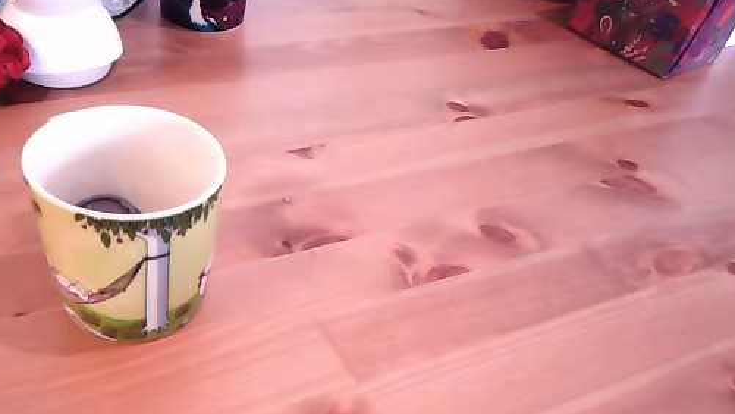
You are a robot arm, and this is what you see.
The estimate for the length of the cup at [123, 178] is 4.2 inches.
For the cup at [123, 178], the width is 2.8 inches.
The cup at [123, 178] has a depth from the camera of 12.6 inches.
